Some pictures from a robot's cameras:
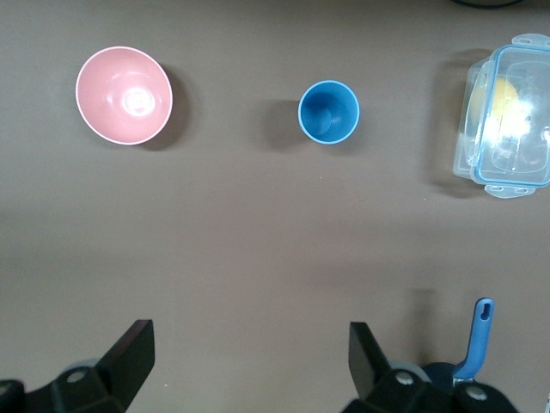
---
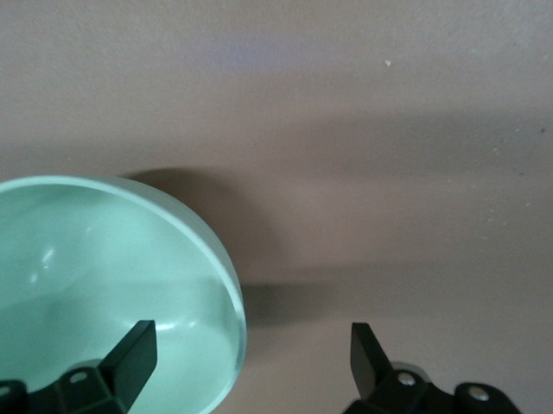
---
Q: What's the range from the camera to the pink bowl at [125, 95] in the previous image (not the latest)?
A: 51.8 centimetres
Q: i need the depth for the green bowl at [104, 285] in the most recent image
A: 18.8 centimetres
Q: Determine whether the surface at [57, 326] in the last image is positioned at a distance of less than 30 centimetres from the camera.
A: Yep
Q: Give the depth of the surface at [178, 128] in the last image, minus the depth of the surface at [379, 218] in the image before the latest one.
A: -41.9 centimetres
